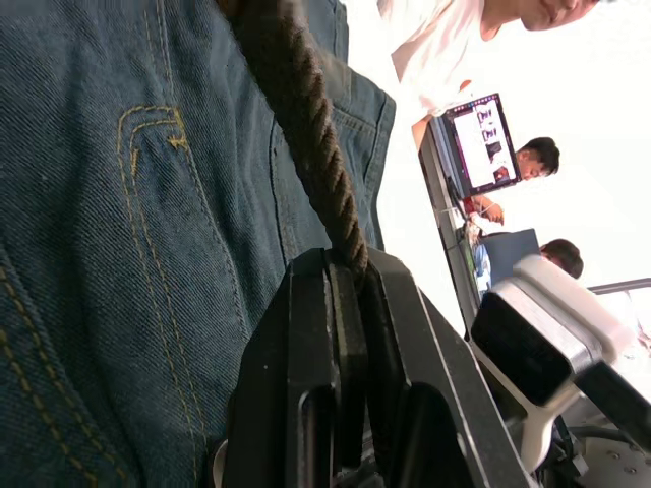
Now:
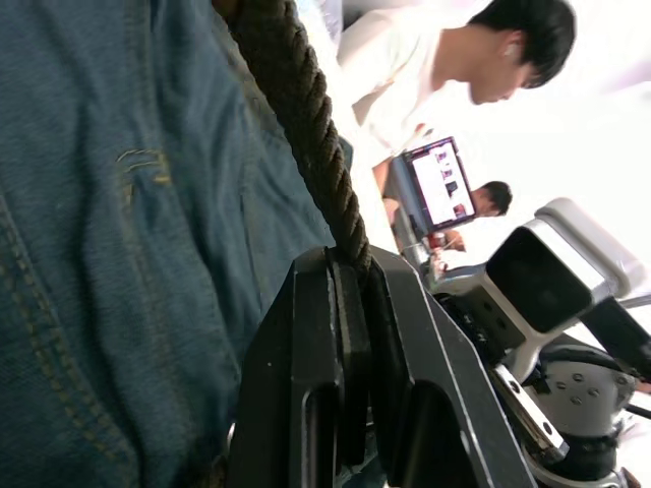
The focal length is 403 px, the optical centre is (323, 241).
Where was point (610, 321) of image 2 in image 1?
moved
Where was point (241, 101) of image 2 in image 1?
hidden
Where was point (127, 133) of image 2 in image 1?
[134, 84]
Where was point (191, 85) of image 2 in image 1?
[213, 26]
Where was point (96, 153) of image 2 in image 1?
[92, 109]
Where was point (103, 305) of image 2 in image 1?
[99, 301]
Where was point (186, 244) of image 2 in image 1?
[205, 220]
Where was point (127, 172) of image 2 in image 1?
[132, 134]
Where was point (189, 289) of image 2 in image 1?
[208, 274]
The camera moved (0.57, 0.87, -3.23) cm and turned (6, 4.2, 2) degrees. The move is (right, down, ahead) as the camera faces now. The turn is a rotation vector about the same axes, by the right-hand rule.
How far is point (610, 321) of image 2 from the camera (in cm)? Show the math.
Same point in image 1: it moved, so can't triangulate
Depth by eye ≈ 16.2 cm
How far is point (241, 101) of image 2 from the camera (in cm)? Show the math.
Same point in image 1: hidden, so can't triangulate
Depth by eye ≈ 27.7 cm
